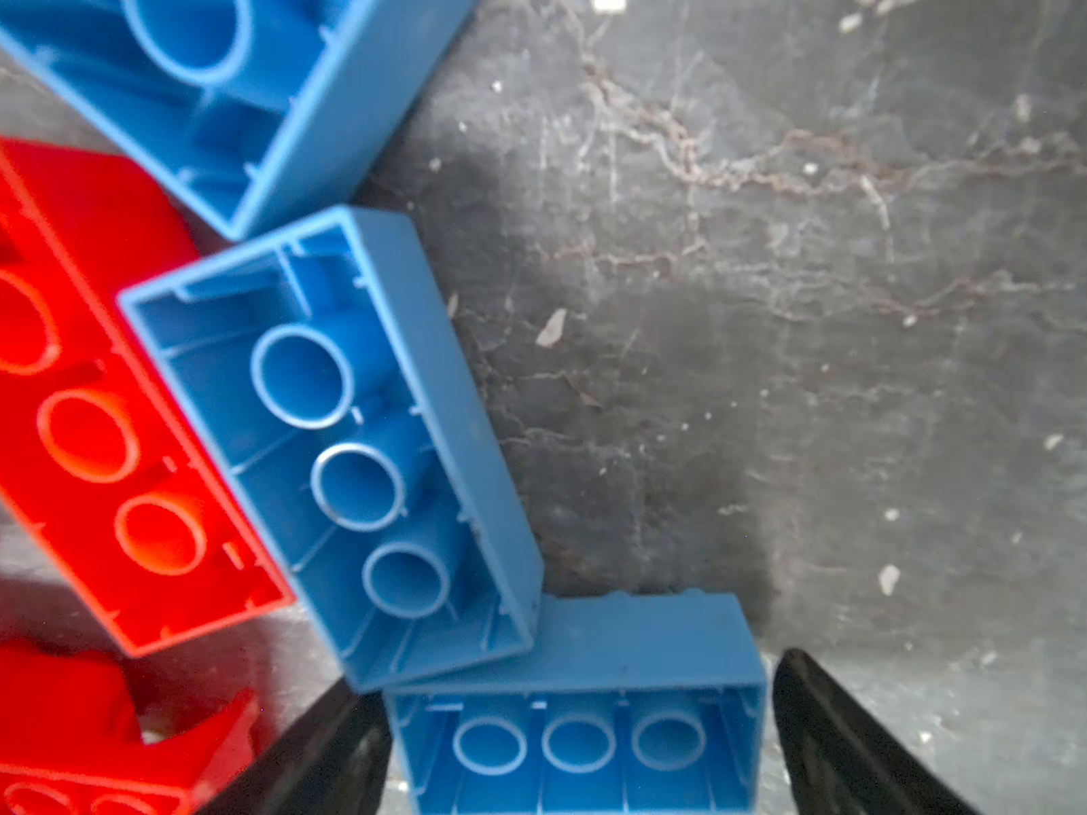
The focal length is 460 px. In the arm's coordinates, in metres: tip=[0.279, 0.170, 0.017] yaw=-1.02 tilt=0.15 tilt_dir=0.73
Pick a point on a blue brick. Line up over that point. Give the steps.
Blue brick: pixel (579, 748)
Going straight down, the gripper lands at: (586, 667)
Offset right in the picture ~ -0.001 m
Offset up in the picture ~ -0.005 m
Picture right, in the arm's axes = (cos(yaw), sin(yaw)) = (cos(-1.02), sin(-1.02)) = (0.523, -0.852)
Picture up, in the arm's axes = (-sin(yaw), cos(yaw)) = (0.852, 0.523)
Move = offset right * picture right + offset up * picture up = -0.001 * (0.523, -0.852) + (-0.005) * (0.852, 0.523) = (-0.005, -0.002) m
New position = tip + move = (0.279, 0.170) + (-0.005, -0.002) = (0.274, 0.168) m
Distance to move = sqrt((-0.005)**2 + (-0.002)**2) = 0.005 m
Lined up before the move (within 0.02 m)? 0.005 < 0.02, so yes
